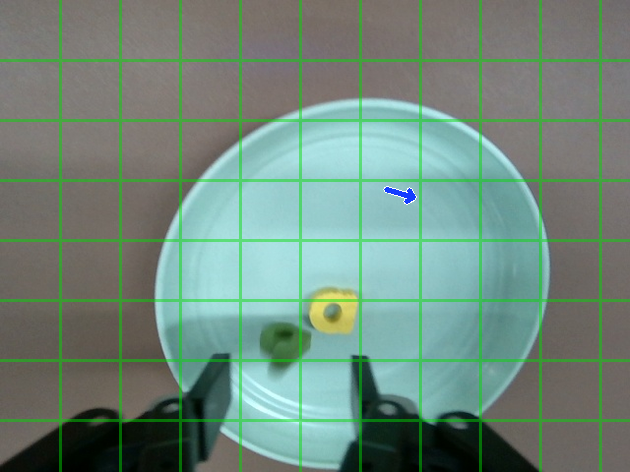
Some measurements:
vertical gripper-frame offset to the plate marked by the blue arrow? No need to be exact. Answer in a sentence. To line the gripper up with the plate marked by the blue arrow in its own frame, it must move 8 cm up.
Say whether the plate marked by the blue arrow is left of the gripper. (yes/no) no
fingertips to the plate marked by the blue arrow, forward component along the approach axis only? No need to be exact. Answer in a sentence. Along where the gripper points, the separation between its tips and the plate marked by the blue arrow is 4 cm.
